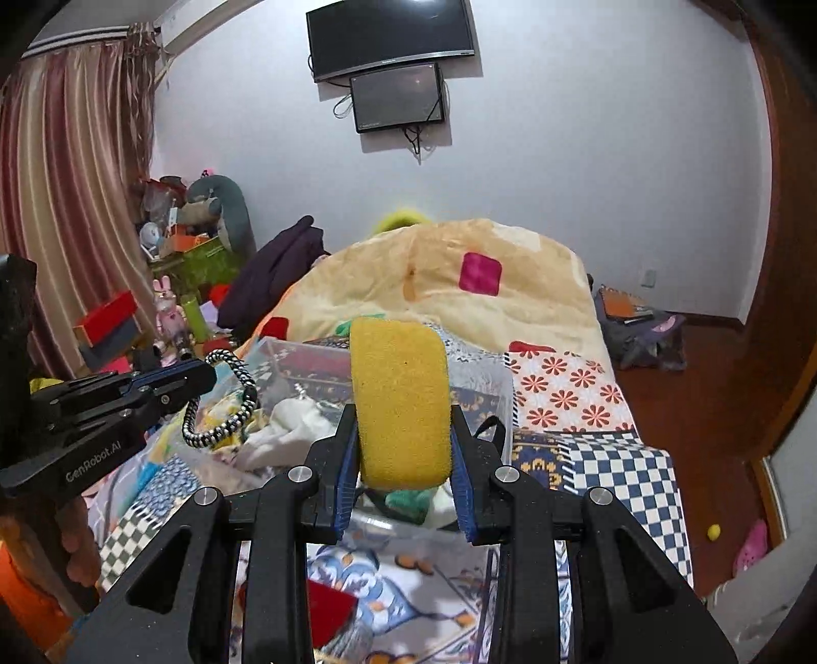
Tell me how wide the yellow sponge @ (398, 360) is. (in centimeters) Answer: Somewhere near 3.2cm.
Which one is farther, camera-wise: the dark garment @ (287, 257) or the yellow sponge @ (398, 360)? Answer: My answer is the dark garment.
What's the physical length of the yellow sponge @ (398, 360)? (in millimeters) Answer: 60mm or so.
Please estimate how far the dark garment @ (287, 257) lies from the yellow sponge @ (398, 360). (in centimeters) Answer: 83.8cm
